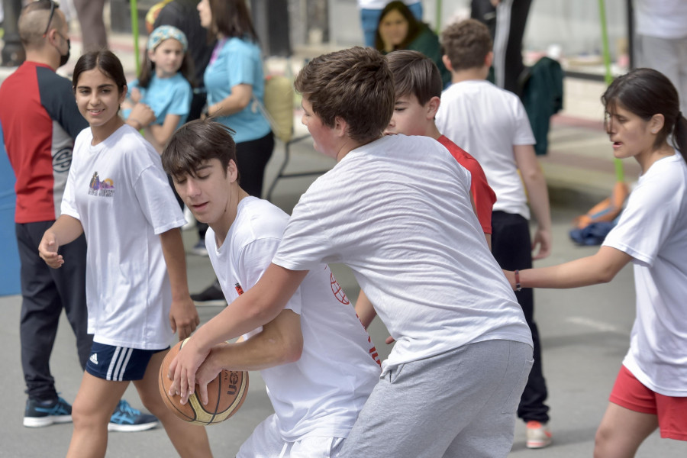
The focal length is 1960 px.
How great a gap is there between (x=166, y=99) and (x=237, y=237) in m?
7.99

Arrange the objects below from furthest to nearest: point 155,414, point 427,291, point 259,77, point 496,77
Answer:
point 496,77
point 259,77
point 155,414
point 427,291

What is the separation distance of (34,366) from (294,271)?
488 centimetres

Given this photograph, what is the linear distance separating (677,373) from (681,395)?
77 mm

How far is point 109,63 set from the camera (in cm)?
757

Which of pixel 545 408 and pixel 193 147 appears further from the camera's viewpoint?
pixel 545 408

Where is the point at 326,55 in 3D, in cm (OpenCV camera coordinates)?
(-4, -44, 493)

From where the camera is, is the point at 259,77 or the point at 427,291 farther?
the point at 259,77

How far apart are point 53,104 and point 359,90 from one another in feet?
14.3

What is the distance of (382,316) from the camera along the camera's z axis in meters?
4.97

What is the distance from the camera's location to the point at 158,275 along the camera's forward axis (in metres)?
7.48

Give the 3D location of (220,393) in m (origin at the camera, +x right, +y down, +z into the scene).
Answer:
(-0.35, 0.46, 5.52)

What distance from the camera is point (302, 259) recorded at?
4828mm

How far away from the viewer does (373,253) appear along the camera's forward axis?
482 centimetres

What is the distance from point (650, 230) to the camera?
6.23m

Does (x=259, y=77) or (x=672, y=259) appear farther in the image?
(x=259, y=77)

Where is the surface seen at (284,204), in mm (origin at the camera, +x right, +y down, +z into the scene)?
(-546, -229, 18094)

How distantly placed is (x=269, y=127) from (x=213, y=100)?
0.42 meters

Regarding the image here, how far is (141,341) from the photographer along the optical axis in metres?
7.37

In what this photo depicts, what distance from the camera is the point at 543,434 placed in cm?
884

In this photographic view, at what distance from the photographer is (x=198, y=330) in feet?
16.6

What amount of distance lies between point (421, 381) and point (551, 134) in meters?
18.9

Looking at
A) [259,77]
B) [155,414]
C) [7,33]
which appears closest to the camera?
[155,414]
